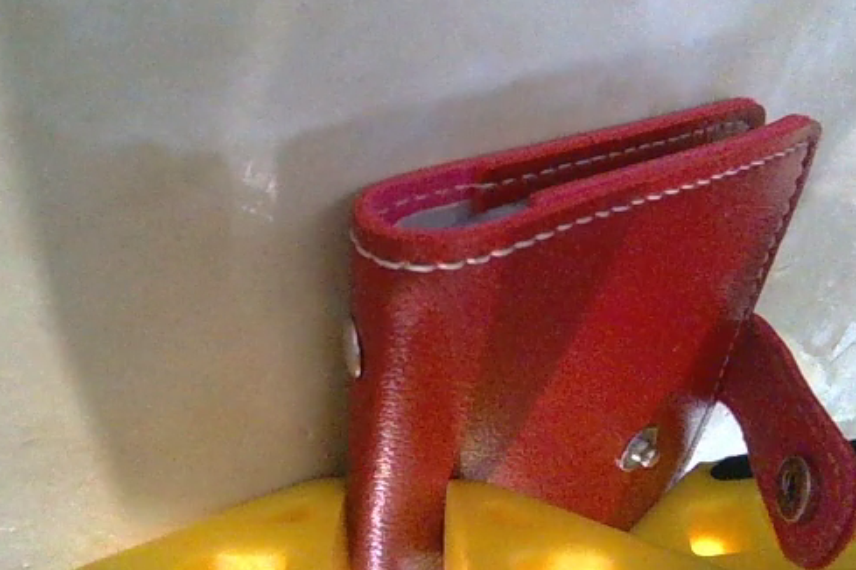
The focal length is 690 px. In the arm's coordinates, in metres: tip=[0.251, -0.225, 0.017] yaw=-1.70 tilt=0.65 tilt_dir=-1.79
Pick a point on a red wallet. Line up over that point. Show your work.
Red wallet: at (554, 298)
Going straight down, the gripper lands at: (398, 512)
Offset right in the picture ≈ 0.015 m
Offset up in the picture ≈ 0.034 m
Picture right, in the arm's axes = (cos(yaw), sin(yaw)) = (cos(-1.70), sin(-1.70)) = (-0.129, -0.992)
Picture up, in the arm's axes = (-sin(yaw), cos(yaw)) = (0.992, -0.129)
Move = offset right × picture right + offset up × picture up = 0.015 × (-0.129, -0.992) + 0.034 × (0.992, -0.129) = (0.032, -0.019) m
New position = tip + move = (0.251, -0.225) + (0.032, -0.019) = (0.283, -0.244) m
Distance to move = √(0.032² + (-0.019)²) = 0.037 m
Lined up before the move (within 0.02 m)? 0.037 ≥ 0.02, so no
